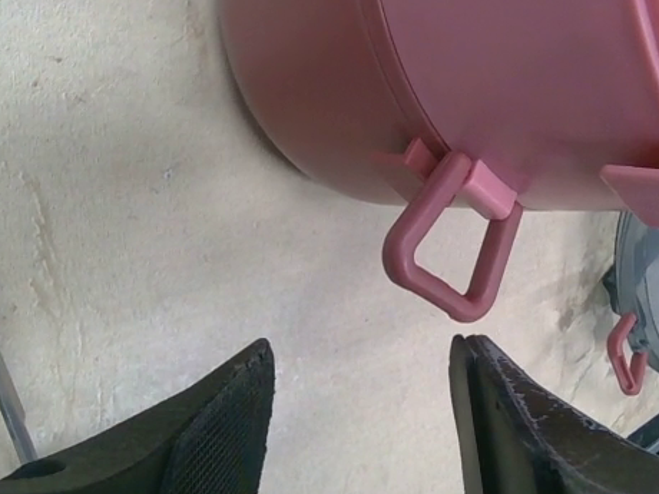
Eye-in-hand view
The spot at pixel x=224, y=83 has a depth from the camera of 23.2cm.
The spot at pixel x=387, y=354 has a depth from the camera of 28.5cm.
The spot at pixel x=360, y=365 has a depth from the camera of 27.6cm.
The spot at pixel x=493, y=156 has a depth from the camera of 14.9cm.
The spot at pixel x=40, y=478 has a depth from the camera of 7.3cm.
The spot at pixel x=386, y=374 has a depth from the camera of 28.5cm.
